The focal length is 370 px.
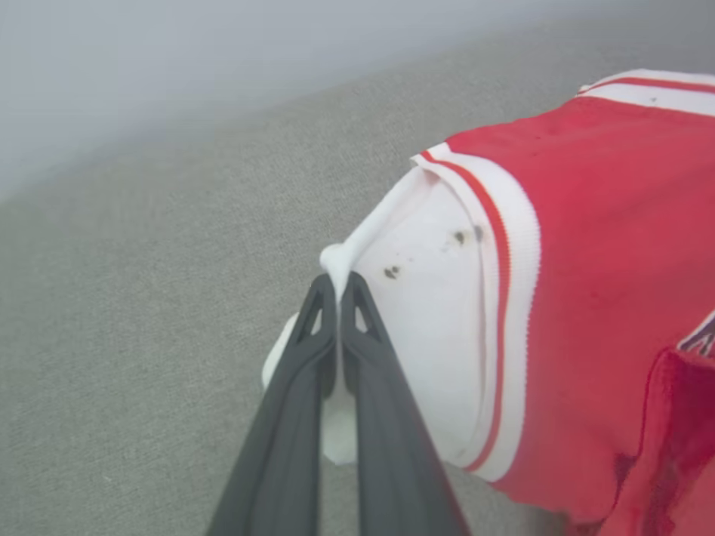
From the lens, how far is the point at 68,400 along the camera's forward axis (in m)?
0.257

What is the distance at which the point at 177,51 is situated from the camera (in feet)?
1.371

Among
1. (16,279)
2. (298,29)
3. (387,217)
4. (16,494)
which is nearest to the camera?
(387,217)

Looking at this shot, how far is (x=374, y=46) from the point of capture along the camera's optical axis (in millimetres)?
500

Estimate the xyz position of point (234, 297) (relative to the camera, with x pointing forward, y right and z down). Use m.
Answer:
(0.276, -0.092, 0.022)

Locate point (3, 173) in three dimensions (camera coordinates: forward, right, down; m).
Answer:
(0.465, -0.469, -0.125)

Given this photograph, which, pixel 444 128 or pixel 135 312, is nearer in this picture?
pixel 135 312

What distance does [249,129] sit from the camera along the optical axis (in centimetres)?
36.1

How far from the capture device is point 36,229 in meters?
0.330

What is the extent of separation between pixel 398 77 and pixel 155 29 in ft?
0.893

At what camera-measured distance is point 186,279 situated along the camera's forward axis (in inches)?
11.26

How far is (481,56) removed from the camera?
38.1cm

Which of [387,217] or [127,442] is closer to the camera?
[387,217]

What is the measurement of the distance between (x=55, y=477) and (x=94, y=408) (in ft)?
0.156

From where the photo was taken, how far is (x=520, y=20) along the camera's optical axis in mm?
533

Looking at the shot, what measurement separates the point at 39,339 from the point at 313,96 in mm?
322

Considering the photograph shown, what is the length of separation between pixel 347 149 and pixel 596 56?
0.929 feet

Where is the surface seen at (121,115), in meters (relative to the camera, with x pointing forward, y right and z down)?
(0.459, -0.303, -0.195)

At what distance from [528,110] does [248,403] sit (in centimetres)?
34.3

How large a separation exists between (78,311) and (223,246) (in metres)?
0.122

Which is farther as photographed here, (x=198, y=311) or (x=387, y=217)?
(x=198, y=311)

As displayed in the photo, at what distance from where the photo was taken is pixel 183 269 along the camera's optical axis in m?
0.290

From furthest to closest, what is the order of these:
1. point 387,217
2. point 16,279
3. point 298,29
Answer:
point 298,29
point 16,279
point 387,217
